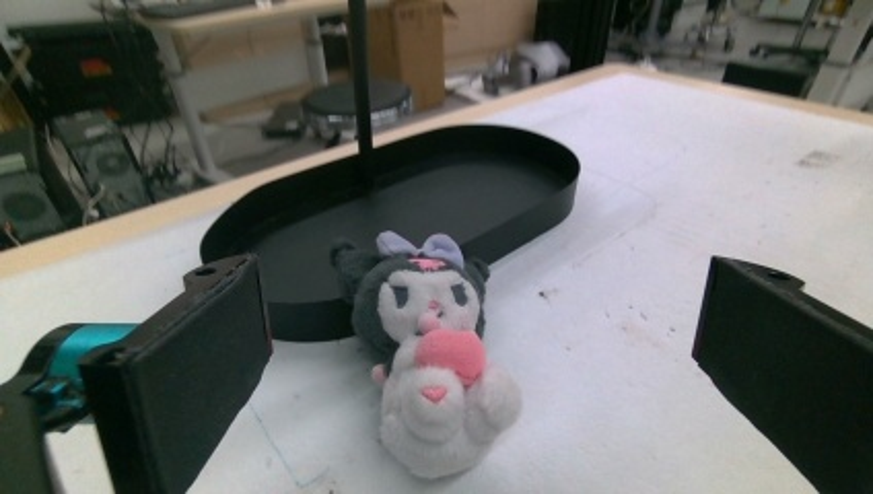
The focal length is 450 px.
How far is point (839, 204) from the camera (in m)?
0.357
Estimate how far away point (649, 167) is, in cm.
41.3
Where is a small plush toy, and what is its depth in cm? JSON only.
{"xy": [412, 291], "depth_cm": 19.9}
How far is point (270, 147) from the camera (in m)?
1.961
